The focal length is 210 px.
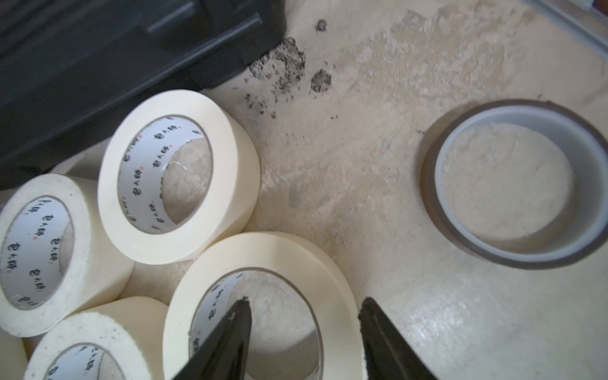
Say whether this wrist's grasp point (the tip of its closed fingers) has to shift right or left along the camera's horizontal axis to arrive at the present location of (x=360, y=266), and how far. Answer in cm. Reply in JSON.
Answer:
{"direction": "right", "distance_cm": 3.9}

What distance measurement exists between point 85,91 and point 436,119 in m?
0.253

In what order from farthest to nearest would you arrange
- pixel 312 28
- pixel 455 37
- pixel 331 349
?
1. pixel 312 28
2. pixel 455 37
3. pixel 331 349

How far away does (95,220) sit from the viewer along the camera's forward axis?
159mm

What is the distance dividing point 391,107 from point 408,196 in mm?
63

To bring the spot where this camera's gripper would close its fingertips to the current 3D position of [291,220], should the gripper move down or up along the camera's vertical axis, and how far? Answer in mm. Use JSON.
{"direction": "up", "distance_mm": 29}

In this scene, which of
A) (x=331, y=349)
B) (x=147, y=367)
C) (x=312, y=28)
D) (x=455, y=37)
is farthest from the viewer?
(x=312, y=28)

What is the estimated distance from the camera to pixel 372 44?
0.555 ft

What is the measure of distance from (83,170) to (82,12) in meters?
0.148

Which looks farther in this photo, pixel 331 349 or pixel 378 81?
pixel 378 81

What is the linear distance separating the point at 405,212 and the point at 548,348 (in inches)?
3.88

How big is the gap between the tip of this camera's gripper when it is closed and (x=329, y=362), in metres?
0.036

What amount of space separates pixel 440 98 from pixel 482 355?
0.152 metres

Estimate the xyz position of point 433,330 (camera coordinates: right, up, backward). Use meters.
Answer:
(0.080, -0.081, -0.131)

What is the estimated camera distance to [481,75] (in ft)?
0.483

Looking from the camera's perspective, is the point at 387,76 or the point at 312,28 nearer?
the point at 387,76

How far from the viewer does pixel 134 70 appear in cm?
15.2

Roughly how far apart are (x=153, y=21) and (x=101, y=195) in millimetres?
119

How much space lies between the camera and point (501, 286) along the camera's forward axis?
4.98 inches

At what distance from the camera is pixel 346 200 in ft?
0.506

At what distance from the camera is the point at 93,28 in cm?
13.3

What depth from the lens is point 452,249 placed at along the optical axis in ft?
0.443

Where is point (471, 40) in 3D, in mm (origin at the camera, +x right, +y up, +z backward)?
(121, 100, -153)

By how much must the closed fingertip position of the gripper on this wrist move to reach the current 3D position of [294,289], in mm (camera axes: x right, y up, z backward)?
(-5, 0, -22)

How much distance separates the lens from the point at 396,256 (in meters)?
0.141

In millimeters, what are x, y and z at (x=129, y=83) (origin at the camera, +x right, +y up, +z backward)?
(-129, 74, -159)

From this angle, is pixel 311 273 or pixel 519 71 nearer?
pixel 311 273
